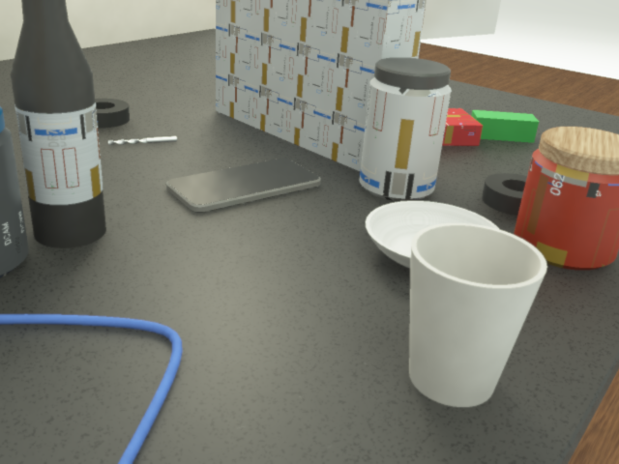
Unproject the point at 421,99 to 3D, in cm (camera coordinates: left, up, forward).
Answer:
(-10.4, 12.4, 60.9)

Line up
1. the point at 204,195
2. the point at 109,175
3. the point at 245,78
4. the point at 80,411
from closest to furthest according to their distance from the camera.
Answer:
1. the point at 80,411
2. the point at 204,195
3. the point at 109,175
4. the point at 245,78

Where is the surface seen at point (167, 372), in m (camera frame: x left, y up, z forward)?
(0.087, -0.086, 0.396)

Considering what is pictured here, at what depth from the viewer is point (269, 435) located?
364mm

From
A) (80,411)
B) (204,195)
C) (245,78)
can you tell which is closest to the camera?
(80,411)

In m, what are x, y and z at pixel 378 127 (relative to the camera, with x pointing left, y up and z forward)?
(-0.067, 0.103, 0.635)

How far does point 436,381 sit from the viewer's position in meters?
0.391

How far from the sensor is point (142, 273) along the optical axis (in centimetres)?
50.8

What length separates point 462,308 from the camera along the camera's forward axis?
13.97 inches

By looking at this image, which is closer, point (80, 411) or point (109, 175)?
point (80, 411)

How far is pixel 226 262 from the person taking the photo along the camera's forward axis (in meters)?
0.531

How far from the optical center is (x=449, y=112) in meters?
0.861

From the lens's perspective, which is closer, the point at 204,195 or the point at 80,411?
the point at 80,411

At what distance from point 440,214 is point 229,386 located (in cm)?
28.5

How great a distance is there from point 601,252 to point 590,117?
0.511 meters

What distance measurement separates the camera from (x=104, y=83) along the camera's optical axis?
3.234 ft

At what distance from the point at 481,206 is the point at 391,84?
0.519 ft

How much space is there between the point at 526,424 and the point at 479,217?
233 millimetres

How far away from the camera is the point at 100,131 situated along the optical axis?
31.15 inches

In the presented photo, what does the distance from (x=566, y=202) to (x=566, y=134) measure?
0.212 ft

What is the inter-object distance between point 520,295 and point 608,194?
0.719 ft

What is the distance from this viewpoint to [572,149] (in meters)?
0.523
